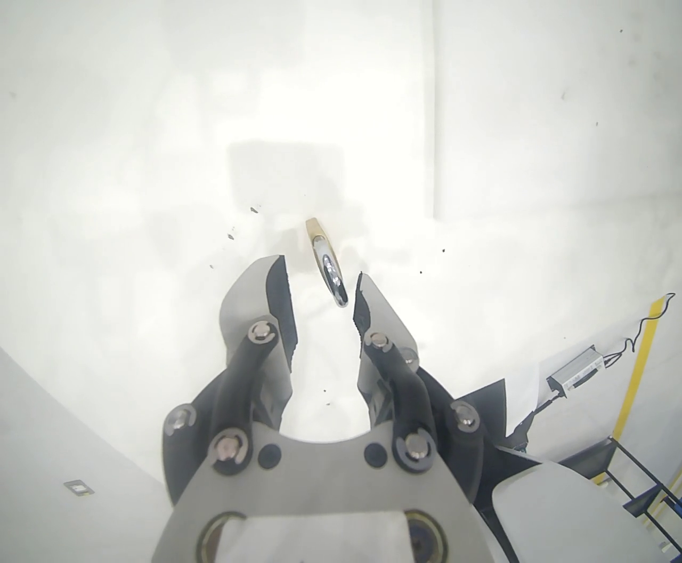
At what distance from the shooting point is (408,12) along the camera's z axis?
129 millimetres

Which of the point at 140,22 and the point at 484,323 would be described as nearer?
the point at 140,22

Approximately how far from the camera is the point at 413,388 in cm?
7.5

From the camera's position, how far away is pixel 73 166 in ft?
0.447

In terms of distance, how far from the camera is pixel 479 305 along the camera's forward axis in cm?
22.3

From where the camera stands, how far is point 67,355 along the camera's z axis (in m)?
0.182

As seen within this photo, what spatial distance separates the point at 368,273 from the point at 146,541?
2480 millimetres

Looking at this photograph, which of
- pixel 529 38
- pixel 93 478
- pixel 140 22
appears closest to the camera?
pixel 140 22

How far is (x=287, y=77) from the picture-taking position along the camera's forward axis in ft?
0.446

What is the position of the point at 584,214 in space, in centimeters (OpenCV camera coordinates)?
(21.1, -5.6, 19.9)

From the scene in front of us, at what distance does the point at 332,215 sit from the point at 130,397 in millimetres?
224

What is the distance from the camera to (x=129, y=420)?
0.707ft

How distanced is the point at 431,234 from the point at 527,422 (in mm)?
975

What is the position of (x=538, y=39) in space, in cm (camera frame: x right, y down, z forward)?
(12.9, -15.1, 14.0)

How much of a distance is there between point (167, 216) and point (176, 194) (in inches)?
0.61

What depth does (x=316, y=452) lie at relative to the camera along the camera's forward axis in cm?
6.2

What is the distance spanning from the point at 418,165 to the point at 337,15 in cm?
9.3

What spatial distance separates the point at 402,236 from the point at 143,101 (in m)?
0.176

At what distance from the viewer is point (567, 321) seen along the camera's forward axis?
0.250 m

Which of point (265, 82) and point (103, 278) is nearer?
point (265, 82)

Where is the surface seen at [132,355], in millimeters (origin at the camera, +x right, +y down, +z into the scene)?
(-154, 58, 191)

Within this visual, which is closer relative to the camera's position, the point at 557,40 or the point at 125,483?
the point at 557,40

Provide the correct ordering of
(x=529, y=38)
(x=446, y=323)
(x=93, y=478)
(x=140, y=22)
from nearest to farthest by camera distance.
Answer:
1. (x=140, y=22)
2. (x=529, y=38)
3. (x=446, y=323)
4. (x=93, y=478)
